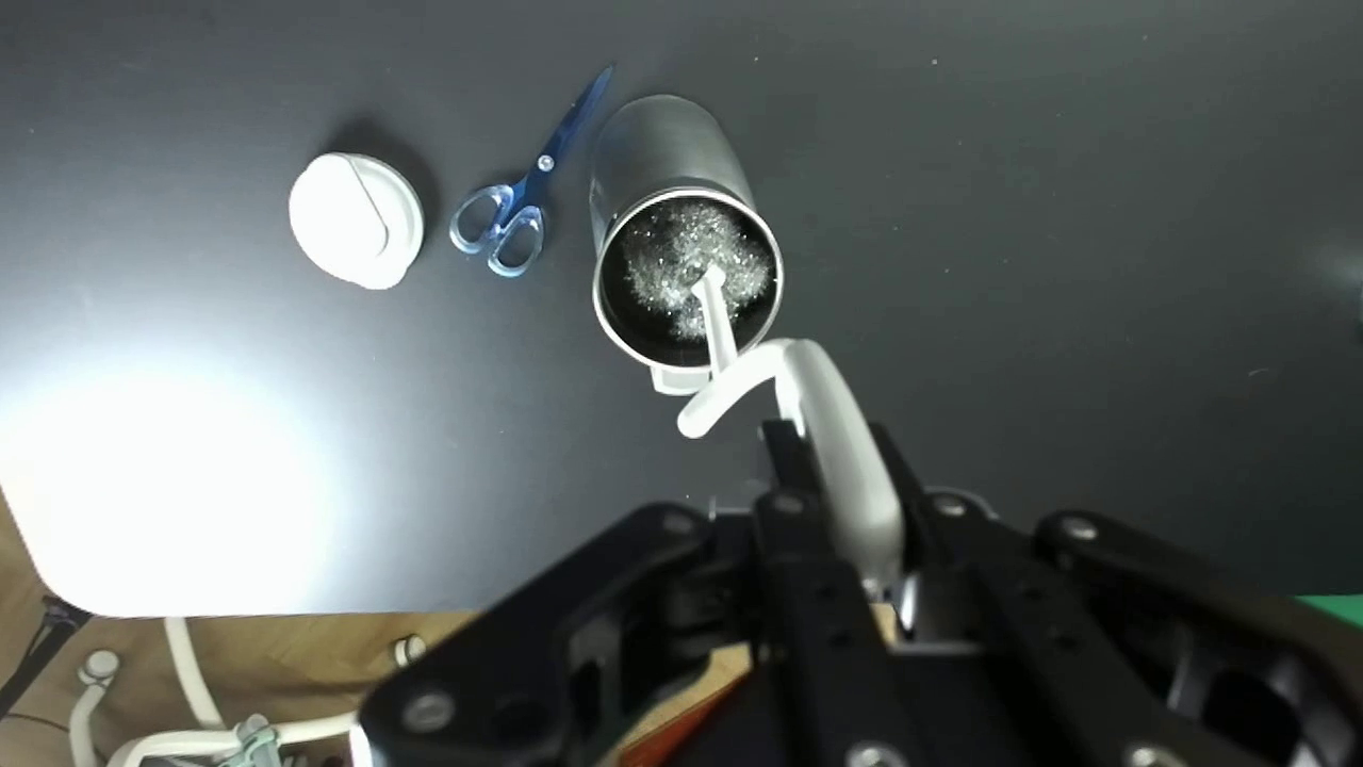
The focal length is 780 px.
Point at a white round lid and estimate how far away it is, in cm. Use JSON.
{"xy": [352, 200], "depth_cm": 52.5}
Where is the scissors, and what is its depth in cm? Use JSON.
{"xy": [518, 200], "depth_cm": 54.6}
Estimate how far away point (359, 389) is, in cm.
61.2
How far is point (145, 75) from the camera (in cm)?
49.4
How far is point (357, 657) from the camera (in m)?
1.699
